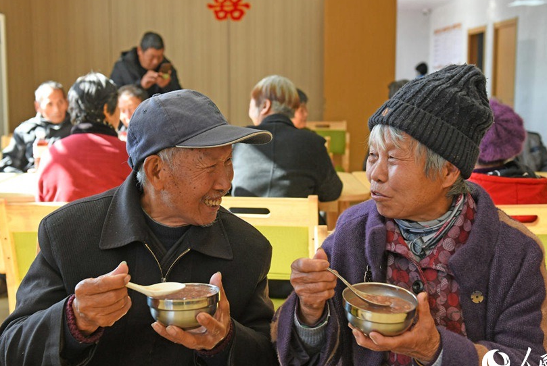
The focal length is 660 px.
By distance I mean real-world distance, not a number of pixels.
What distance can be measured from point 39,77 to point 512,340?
687cm

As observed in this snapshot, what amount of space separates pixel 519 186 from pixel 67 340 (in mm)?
1911

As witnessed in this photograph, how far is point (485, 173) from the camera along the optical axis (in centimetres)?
260

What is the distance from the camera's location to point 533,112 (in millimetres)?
8315

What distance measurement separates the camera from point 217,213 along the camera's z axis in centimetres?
150

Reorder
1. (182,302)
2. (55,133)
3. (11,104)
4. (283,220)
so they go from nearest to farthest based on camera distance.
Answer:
(182,302), (283,220), (55,133), (11,104)

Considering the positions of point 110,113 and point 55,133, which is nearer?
point 110,113

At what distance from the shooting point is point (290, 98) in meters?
3.33

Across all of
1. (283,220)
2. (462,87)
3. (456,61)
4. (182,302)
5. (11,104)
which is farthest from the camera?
(456,61)

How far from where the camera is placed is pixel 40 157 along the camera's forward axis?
3421mm

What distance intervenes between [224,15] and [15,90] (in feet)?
7.74

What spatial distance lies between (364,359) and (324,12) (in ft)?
21.1

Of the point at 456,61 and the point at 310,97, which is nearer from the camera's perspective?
the point at 310,97

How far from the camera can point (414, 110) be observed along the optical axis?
1.35 metres

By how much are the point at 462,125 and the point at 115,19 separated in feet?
21.4

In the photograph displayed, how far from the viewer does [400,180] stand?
4.55 feet

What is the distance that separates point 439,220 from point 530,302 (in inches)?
9.9

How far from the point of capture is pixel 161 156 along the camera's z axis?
1.41 meters

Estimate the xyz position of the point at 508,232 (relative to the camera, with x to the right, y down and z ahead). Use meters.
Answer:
(0.49, 0.10, 1.37)

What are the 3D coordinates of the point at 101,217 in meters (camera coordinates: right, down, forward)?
(-0.37, 0.07, 1.41)

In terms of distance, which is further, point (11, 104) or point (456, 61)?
point (456, 61)

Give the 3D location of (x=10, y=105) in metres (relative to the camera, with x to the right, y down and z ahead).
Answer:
(-2.69, -0.79, 6.72)

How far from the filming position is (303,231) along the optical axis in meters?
2.06
